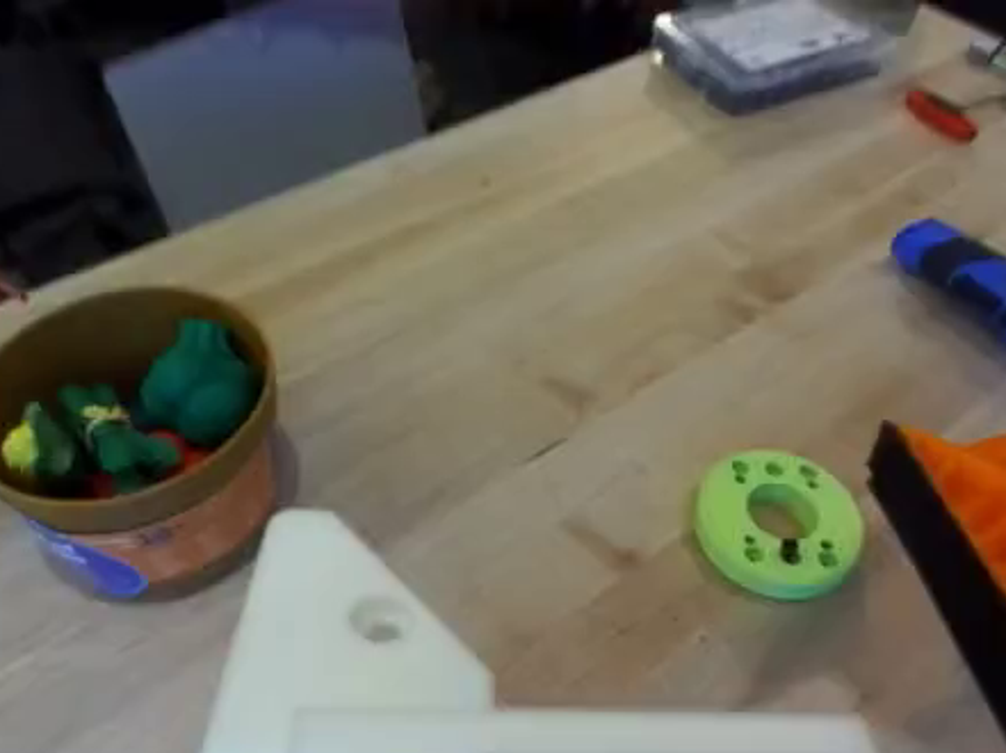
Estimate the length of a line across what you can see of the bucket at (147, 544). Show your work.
Physical span ~ 15.7 cm
Opposite edges: (118, 290), (118, 598)
Apparent span = 598 - 290 = 308 px
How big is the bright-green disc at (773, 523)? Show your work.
Physical span ~ 8.6 cm
Opposite edges: (698, 498), (858, 552)
Apparent span = sqrt((858 - 698)**2 + (552 - 498)**2) = 169 px
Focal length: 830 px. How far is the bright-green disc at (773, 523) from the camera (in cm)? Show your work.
Distance from the camera = focal length * physical span / apparent span = 830 * 8.6 / 169 = 42.2 cm
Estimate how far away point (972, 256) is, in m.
0.58
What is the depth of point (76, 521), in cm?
35.1
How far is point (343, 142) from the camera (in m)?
1.67
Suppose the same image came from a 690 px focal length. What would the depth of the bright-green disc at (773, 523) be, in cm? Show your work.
Distance from the camera = focal length * physical span / apparent span = 690 * 8.6 / 169 = 35.1 cm
